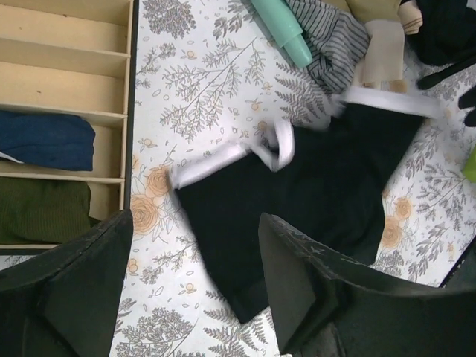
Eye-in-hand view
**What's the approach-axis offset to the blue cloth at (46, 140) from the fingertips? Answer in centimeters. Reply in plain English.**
The forward distance from the fingertips along the tool axis to the blue cloth at (46, 140) is 11.3 cm.

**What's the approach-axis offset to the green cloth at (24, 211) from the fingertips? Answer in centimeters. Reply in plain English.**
The forward distance from the fingertips along the tool axis to the green cloth at (24, 211) is 6.1 cm.

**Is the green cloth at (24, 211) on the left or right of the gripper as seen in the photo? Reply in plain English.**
With the gripper as reference, the green cloth at (24, 211) sits to the left.

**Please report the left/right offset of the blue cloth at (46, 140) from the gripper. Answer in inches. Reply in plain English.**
The sideways correction needed to align the end effector with the blue cloth at (46, 140) is 4.9 in to the left.

